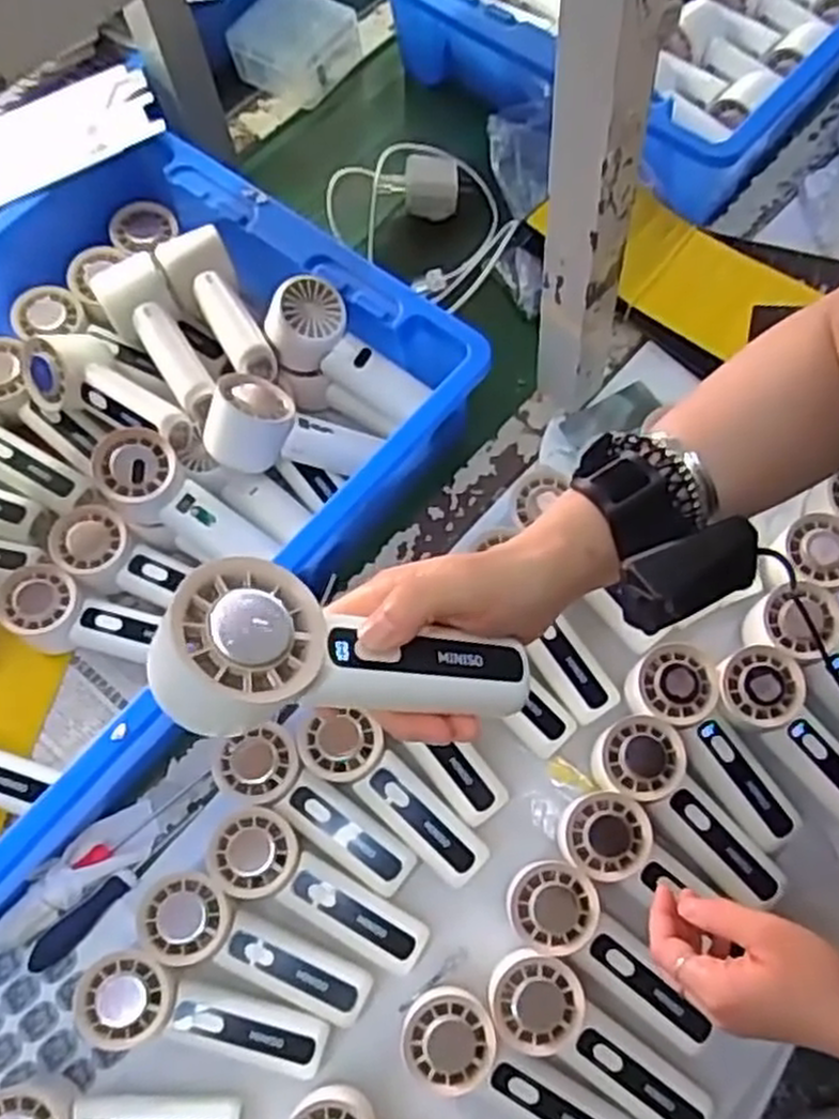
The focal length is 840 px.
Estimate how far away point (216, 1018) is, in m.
0.518
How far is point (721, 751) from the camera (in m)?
0.576
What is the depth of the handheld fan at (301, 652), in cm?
34.2
